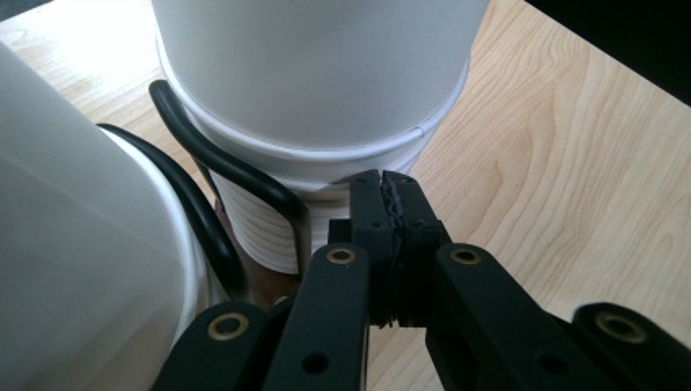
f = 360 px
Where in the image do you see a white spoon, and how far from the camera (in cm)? I don't see a white spoon.
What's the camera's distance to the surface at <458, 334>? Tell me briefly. Close to 7.1 cm.
